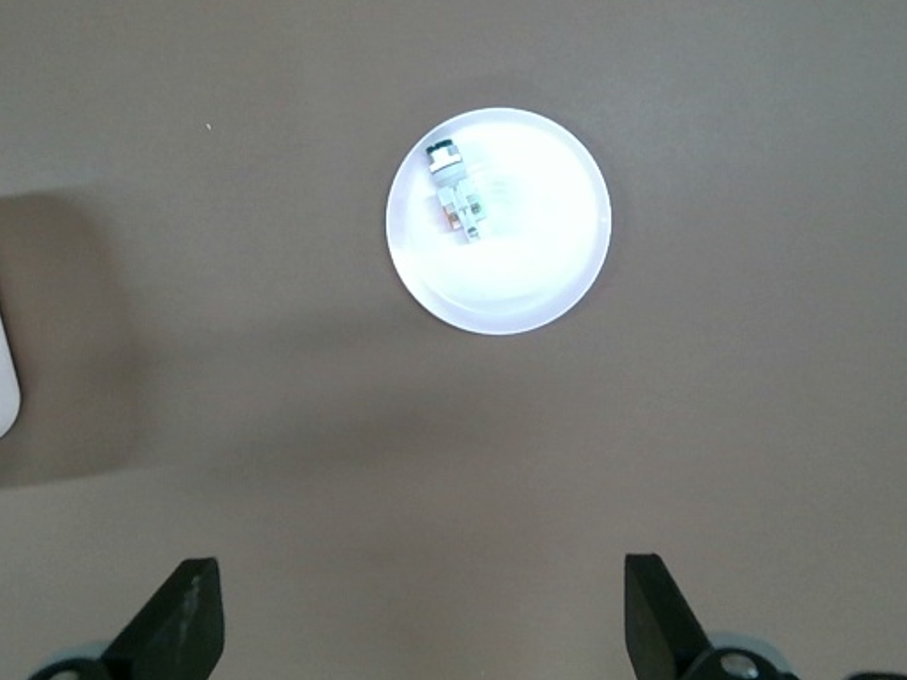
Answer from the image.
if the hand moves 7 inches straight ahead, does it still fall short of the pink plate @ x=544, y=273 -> Yes
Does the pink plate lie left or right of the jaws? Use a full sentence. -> The lateral correction needed for the pink plate is to the right.
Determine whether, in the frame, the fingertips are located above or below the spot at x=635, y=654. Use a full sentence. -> In the frame, the fingertips are above the spot at x=635, y=654.
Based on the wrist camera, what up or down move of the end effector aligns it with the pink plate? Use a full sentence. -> Looking through the wrist camera, the vertical separation between the gripper's forward line and the pink plate is 2.0 inches up.
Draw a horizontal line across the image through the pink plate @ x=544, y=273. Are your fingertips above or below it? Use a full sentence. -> The fingertips appear below the pink plate @ x=544, y=273 in the image.
